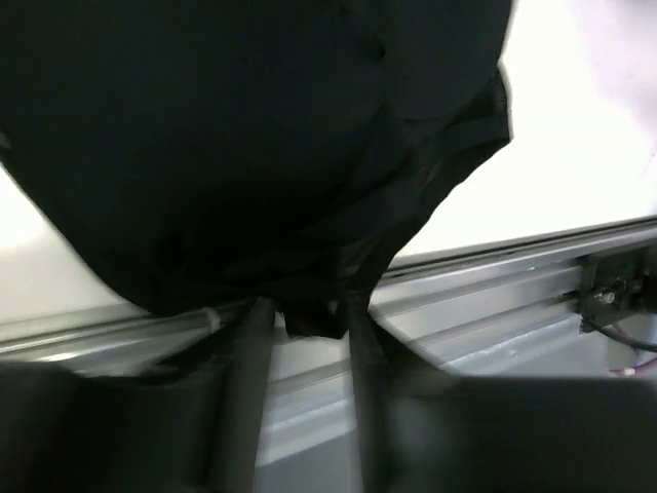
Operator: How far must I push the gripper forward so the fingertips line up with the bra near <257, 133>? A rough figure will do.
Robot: 0.06 meters
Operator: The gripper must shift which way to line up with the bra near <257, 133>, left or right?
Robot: Left
